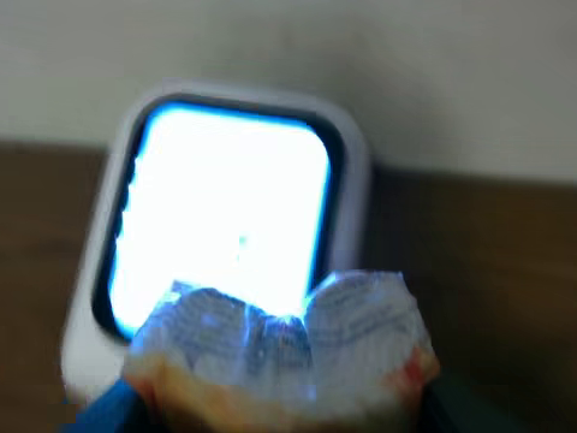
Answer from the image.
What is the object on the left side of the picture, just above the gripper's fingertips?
A pale rounded device with a bright screen
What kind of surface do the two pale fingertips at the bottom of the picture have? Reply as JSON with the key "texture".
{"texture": "wrinkled"}
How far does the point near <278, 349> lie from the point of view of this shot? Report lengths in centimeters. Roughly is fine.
7 cm
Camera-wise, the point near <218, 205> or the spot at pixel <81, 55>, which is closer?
the point near <218, 205>
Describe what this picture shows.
A blurry close-up shows gripper fingertips in front of a pale, rounded device with a brightly lit face, against a dark brown surface and a pale wall-like area.
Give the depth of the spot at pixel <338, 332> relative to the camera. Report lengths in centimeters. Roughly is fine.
7 cm
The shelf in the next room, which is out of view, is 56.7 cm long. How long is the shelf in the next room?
56.7 cm
